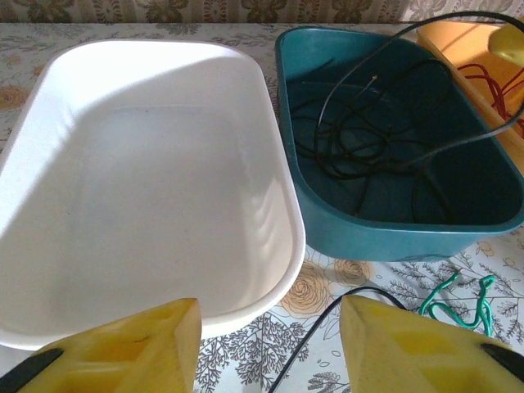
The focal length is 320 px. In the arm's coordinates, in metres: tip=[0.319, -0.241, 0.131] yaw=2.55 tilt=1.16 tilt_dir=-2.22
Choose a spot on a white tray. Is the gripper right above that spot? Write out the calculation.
White tray: pixel (148, 196)
Spot straight below the gripper: (242, 386)
Offset right in the picture ~ -0.079 m
Offset up in the picture ~ 0.126 m
Picture right, in the arm's axes = (cos(yaw), sin(yaw)) = (cos(2.55), sin(2.55)) = (-0.830, 0.558)
Picture up, in the arm's axes = (-sin(yaw), cos(yaw)) = (-0.558, -0.830)
Move = offset right * picture right + offset up * picture up = -0.079 * (-0.830, 0.558) + 0.126 * (-0.558, -0.830) = (-0.005, -0.149) m
New position = tip + move = (0.319, -0.241) + (-0.005, -0.149) = (0.314, -0.390) m
Length of the move = sqrt((-0.005)**2 + (-0.149)**2) = 0.149 m
Lined up (within 0.02 m)? 0.149 >= 0.02, so no
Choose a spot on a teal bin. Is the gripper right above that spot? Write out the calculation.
Teal bin: pixel (479, 184)
Spot straight below the gripper: (242, 386)
Offset right in the picture ~ 0.174 m
Offset up in the picture ~ 0.130 m
Picture right, in the arm's axes = (cos(yaw), sin(yaw)) = (cos(2.55), sin(2.55)) = (-0.830, 0.558)
Picture up, in the arm's axes = (-sin(yaw), cos(yaw)) = (-0.558, -0.830)
Move = offset right * picture right + offset up * picture up = 0.174 * (-0.830, 0.558) + 0.130 * (-0.558, -0.830) = (-0.217, -0.011) m
New position = tip + move = (0.319, -0.241) + (-0.217, -0.011) = (0.102, -0.252) m
Length of the move = sqrt((-0.217)**2 + (-0.011)**2) = 0.217 m
Lined up (within 0.02 m)? 0.217 >= 0.02, so no
